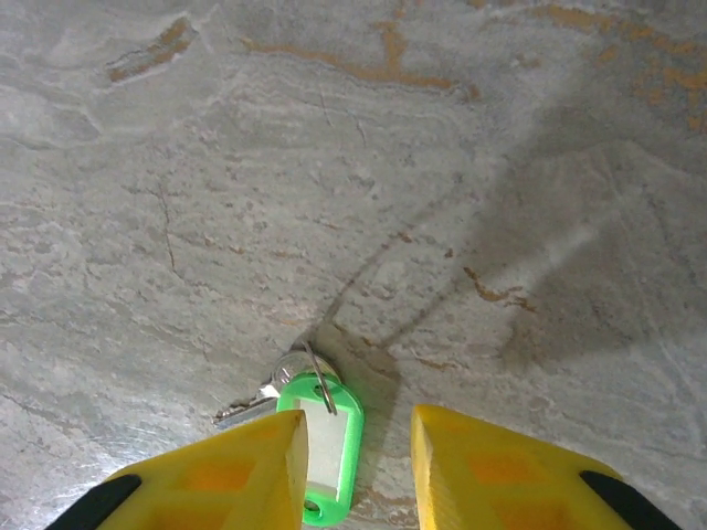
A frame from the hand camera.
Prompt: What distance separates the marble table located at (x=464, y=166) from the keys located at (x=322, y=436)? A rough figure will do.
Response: about 3 in

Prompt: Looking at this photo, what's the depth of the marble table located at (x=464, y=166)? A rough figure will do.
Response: about 3 in

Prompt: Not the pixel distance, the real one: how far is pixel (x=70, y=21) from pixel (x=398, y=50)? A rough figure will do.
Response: about 3 in

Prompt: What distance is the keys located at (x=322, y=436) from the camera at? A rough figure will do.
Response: about 4 in

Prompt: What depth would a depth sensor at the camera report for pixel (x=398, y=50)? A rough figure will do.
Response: about 3 in

